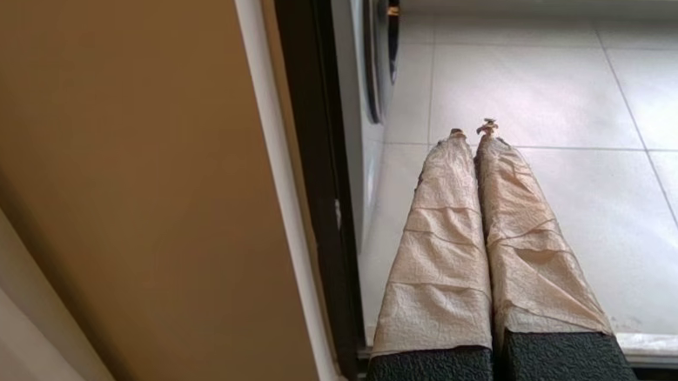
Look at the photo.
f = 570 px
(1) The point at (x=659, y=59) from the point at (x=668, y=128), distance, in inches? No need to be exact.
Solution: approximately 14 in
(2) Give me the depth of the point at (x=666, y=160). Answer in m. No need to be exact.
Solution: approximately 1.39 m
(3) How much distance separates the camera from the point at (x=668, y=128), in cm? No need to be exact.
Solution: approximately 148 cm
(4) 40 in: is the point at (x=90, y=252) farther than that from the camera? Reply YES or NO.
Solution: NO
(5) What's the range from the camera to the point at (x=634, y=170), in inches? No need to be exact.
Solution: approximately 54 in
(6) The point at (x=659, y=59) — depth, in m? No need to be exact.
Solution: approximately 1.71 m
